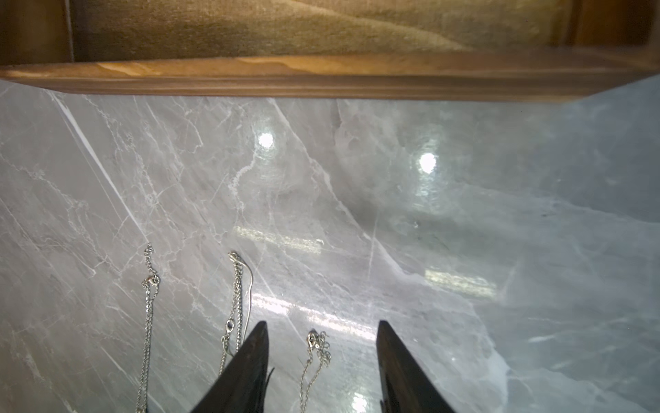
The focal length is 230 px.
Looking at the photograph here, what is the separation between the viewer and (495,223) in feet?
0.382

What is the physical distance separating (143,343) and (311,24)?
9.97 inches

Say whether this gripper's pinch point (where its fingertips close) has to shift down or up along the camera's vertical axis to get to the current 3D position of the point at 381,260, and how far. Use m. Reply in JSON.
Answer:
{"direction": "up", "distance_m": 0.019}

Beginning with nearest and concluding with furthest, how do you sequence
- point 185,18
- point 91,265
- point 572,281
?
1. point 572,281
2. point 185,18
3. point 91,265

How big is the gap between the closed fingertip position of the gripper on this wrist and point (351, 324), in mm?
55

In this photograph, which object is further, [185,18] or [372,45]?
[185,18]

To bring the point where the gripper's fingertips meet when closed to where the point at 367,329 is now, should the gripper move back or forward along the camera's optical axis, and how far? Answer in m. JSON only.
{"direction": "forward", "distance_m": 0.046}

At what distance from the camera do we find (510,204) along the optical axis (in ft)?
0.373

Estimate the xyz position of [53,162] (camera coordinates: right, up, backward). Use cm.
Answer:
(-22.1, 2.9, -18.9)

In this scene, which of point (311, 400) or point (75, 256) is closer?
point (311, 400)

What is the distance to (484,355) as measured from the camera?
0.127m

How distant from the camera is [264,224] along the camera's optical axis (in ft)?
0.488

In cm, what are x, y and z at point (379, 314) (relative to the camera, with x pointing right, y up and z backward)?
(3.4, -6.3, -13.8)

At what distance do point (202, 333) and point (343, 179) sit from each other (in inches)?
6.00

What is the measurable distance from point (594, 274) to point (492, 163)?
0.067 metres

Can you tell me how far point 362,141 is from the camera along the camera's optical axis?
0.127m

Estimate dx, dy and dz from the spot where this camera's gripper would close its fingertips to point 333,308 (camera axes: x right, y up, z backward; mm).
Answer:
(6, -12, -50)

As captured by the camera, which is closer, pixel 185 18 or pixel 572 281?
pixel 572 281

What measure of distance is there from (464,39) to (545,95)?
4.1 centimetres

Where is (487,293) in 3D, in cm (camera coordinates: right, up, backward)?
(8.7, -4.5, -12.2)

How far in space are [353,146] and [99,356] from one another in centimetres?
28.1

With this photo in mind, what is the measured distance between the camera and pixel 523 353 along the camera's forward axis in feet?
0.399

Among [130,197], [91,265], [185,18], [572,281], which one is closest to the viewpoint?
[572,281]

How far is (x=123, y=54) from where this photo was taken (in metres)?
0.155

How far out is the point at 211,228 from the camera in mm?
159

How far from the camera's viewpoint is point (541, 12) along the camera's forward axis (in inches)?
3.85

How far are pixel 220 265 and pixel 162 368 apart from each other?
4.31 inches
